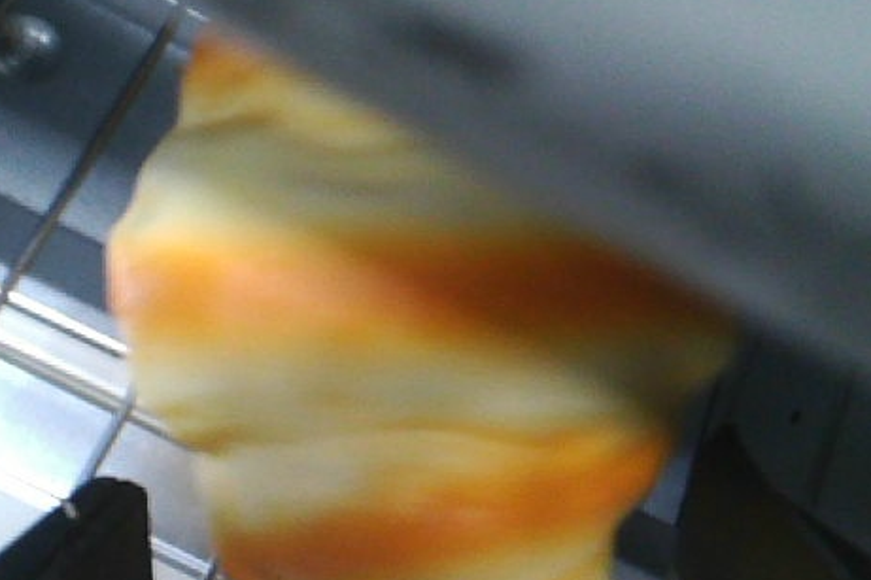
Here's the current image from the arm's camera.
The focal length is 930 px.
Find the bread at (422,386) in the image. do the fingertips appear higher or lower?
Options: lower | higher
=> lower
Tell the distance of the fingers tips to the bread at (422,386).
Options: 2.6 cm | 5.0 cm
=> 2.6 cm
